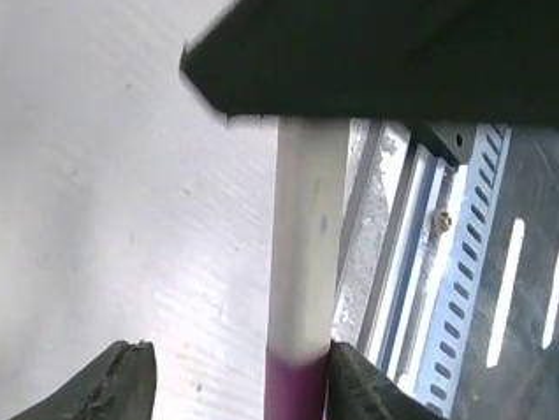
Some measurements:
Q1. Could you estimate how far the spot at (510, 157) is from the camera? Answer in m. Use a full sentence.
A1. Seen from the camera, the spot at (510, 157) lies at a depth of 0.409 m.

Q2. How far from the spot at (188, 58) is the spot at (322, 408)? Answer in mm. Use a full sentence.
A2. The actual distance between the spot at (322, 408) and the spot at (188, 58) is close to 73 mm.

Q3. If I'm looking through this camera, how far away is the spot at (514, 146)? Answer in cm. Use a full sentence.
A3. The range from the camera to the spot at (514, 146) is 41.4 cm.

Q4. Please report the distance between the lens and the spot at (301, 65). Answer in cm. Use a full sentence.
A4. The spot at (301, 65) sits 11.1 cm from the camera.

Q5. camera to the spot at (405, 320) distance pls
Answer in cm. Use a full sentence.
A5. Along the camera's viewing axis, the spot at (405, 320) is 31.8 cm out.

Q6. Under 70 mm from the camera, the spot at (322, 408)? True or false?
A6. False.

